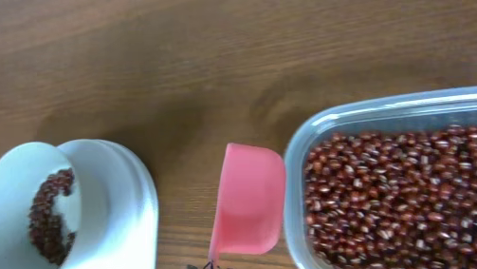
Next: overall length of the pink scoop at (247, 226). 40mm
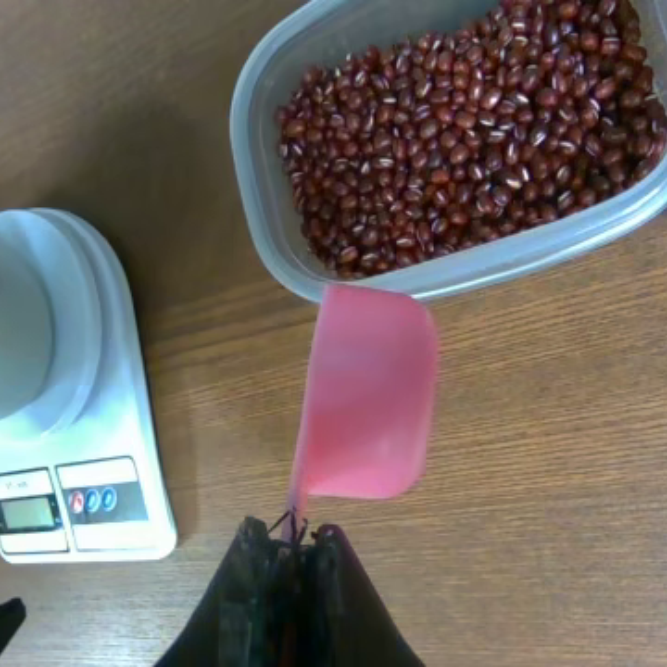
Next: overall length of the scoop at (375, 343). 39mm
